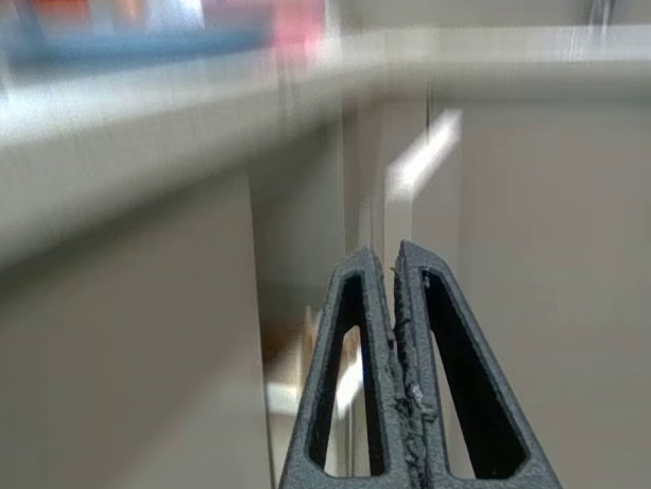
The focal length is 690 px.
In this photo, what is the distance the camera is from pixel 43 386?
0.28 metres

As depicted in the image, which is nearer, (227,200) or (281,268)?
(227,200)

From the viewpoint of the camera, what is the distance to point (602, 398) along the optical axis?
2.721 feet

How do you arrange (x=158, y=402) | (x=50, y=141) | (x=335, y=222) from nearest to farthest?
(x=50, y=141) < (x=158, y=402) < (x=335, y=222)

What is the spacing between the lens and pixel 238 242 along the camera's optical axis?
1.542ft

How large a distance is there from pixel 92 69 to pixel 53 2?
11.73 inches

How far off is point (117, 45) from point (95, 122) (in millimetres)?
147

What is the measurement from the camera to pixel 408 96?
2.578ft

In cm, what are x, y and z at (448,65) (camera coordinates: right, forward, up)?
(13.0, 75.2, 18.9)

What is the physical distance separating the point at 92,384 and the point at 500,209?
0.58m

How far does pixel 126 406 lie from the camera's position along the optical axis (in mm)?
347

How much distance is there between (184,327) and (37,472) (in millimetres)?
133

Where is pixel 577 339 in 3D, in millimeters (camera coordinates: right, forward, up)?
(298, 816, -114)

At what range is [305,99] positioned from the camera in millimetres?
520

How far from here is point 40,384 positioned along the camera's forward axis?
11.13 inches

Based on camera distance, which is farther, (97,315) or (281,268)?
(281,268)

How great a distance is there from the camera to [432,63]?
75.2cm

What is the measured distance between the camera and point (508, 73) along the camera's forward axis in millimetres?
739

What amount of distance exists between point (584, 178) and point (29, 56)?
22.89 inches

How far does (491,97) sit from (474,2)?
538 mm

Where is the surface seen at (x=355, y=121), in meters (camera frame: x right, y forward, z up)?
(0.031, 0.762, 0.132)

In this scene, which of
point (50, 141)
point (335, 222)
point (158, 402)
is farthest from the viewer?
point (335, 222)

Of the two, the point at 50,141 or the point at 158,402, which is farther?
the point at 158,402
